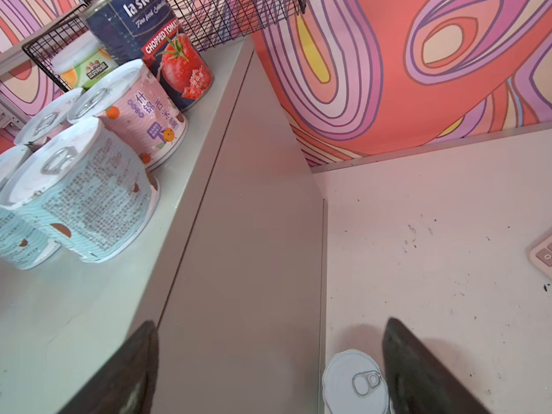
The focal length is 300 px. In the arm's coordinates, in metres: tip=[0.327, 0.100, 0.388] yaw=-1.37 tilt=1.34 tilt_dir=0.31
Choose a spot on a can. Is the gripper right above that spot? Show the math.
Can: pixel (84, 191)
Spot straight below the gripper: below the image
Error right in the image ≈ -0.108 m
Error up in the image ≈ 0.088 m
Image right, in the arm's axes = (cos(yaw), sin(yaw)) = (cos(-1.37), sin(-1.37)) = (0.199, -0.980)
Image up, in the arm's axes = (-sin(yaw), cos(yaw)) = (0.980, 0.199)
Move = error right × image right + error up × image up = -0.108 × (0.199, -0.980) + 0.088 × (0.980, 0.199) = (0.065, 0.123) m
Target = tip + move = (0.327, 0.100) + (0.065, 0.123) = (0.392, 0.223) m
Distance to move = √(0.065² + 0.123²) = 0.139 m
Lined up (within 0.02 m)? 0.139 ≥ 0.02, so no
